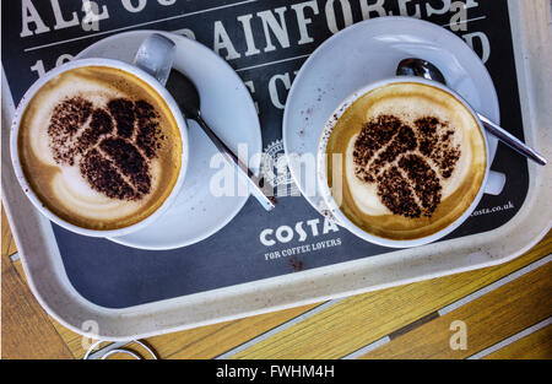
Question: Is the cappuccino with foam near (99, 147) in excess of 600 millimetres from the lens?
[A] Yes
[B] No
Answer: B

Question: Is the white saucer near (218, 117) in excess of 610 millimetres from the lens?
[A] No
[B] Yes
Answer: A

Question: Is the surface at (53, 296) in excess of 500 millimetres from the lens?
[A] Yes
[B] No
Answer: B

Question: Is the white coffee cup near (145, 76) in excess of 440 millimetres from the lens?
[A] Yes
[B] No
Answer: B

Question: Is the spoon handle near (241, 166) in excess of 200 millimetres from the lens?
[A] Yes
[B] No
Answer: A

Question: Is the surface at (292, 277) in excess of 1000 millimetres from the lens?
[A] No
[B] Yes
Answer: A

